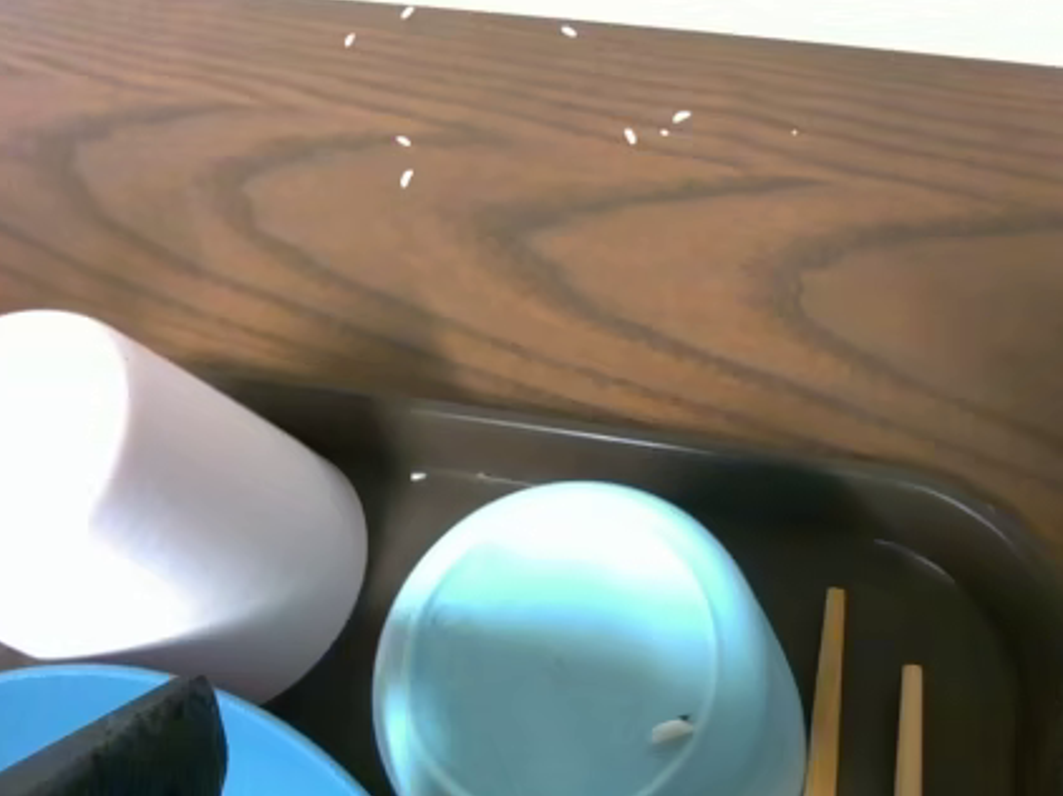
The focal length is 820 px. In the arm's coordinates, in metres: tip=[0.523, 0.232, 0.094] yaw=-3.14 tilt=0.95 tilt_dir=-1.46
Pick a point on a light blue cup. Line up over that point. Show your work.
Light blue cup: pixel (583, 638)
Where the gripper would land: (659, 762)
Gap right in the image ≈ -0.011 m
Gap up in the image ≈ 0.016 m
Image right, in the arm's axes = (cos(yaw), sin(yaw)) = (cos(-3.14), sin(-3.14)) = (-1.000, -0.002)
Image up, in the arm's axes = (-sin(yaw), cos(yaw)) = (0.002, -1.000)
Move = gap right · image right + gap up · image up = -0.011 · (-1.000, -0.002) + 0.016 · (0.002, -1.000) = (0.011, -0.016) m
Goal = tip + move = (0.523, 0.232) + (0.011, -0.016) = (0.534, 0.216) m
Length of the move = √(0.011² + (-0.016)²) = 0.019 m
Lined up to begin with (within 0.02 m)? 0.019 < 0.02, so yes
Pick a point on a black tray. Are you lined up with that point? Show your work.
Black tray: pixel (885, 532)
Where the gripper would land: (659, 762)
Gap right in the image ≈ 0.045 m
Gap up in the image ≈ 0.063 m
Image right, in the arm's axes = (cos(yaw), sin(yaw)) = (cos(-3.14), sin(-3.14)) = (-1.000, -0.002)
Image up, in the arm's axes = (-sin(yaw), cos(yaw)) = (0.002, -1.000)
Move = gap right · image right + gap up · image up = 0.045 · (-1.000, -0.002) + 0.063 · (0.002, -1.000) = (-0.045, -0.063) m
Goal = tip + move = (0.523, 0.232) + (-0.045, -0.063) = (0.478, 0.169) m
Length of the move = √((-0.045)² + (-0.063)²) = 0.077 m
Lined up (within 0.02 m)? 0.077 ≥ 0.02, so no
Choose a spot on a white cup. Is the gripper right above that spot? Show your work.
White cup: pixel (94, 512)
Where the gripper would land: (659, 762)
Gap right in the image ≈ -0.100 m
Gap up in the image ≈ 0.042 m
Image right, in the arm's axes = (cos(yaw), sin(yaw)) = (cos(-3.14), sin(-3.14)) = (-1.000, -0.002)
Image up, in the arm's axes = (-sin(yaw), cos(yaw)) = (0.002, -1.000)
Move = gap right · image right + gap up · image up = -0.100 · (-1.000, -0.002) + 0.042 · (0.002, -1.000) = (0.100, -0.042) m
Goal = tip + move = (0.523, 0.232) + (0.100, -0.042) = (0.623, 0.190) m
Length of the move = √(0.100² + (-0.042)²) = 0.108 m
Lined up (within 0.02 m)? 0.108 ≥ 0.02, so no
